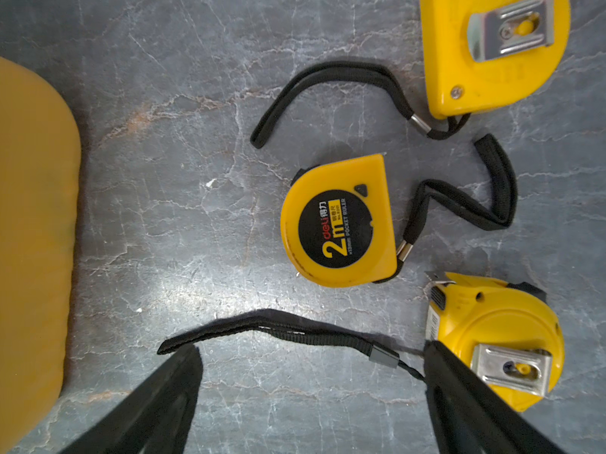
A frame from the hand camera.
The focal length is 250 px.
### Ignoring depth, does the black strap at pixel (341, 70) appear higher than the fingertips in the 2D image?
yep

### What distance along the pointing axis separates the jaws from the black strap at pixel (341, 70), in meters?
about 0.092 m

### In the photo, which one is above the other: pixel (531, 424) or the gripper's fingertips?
the gripper's fingertips

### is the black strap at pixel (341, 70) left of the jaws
nope

